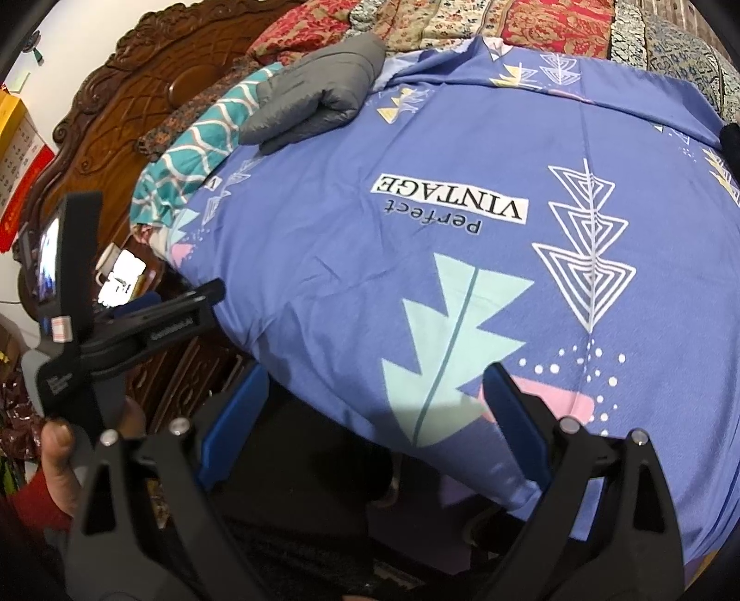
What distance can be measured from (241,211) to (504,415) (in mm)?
466

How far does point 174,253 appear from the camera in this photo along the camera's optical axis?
48.5 centimetres

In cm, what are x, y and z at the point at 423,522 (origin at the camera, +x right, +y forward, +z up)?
(13.5, 58.0, -63.1)

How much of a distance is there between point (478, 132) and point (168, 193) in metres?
0.667

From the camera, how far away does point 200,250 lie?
44.0 centimetres

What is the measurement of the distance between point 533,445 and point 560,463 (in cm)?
1.4

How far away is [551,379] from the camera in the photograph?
0.172 m

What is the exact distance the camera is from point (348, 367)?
0.797 ft

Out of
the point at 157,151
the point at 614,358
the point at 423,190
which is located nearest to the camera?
the point at 614,358

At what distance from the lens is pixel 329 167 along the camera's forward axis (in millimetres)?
388

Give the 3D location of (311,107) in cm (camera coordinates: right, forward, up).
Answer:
(-11.4, 42.3, 33.0)

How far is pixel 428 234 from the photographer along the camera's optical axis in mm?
274

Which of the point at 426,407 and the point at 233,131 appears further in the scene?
the point at 233,131

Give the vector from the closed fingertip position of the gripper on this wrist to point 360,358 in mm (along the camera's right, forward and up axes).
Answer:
(-14, 112, -21)

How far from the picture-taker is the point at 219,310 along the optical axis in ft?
1.171

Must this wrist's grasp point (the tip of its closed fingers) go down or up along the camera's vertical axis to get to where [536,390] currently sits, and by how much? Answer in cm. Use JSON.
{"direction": "down", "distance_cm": 3.5}

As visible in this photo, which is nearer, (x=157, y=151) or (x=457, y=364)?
(x=457, y=364)

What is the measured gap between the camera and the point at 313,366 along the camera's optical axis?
0.263m

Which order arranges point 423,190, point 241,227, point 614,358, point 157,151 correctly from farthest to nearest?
point 157,151 > point 241,227 > point 423,190 > point 614,358

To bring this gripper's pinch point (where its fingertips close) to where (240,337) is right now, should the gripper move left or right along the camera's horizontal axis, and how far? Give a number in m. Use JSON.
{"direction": "left", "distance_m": 0.168}

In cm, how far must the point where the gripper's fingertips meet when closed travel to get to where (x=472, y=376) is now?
10.6

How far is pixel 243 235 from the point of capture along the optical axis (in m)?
0.395

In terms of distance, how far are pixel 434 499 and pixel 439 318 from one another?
0.669m

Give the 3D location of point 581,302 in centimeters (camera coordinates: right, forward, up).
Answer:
(17.0, 18.9, -0.8)

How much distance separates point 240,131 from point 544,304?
59.5 centimetres

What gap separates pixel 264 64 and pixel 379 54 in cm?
46.8

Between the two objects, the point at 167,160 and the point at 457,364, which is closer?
the point at 457,364
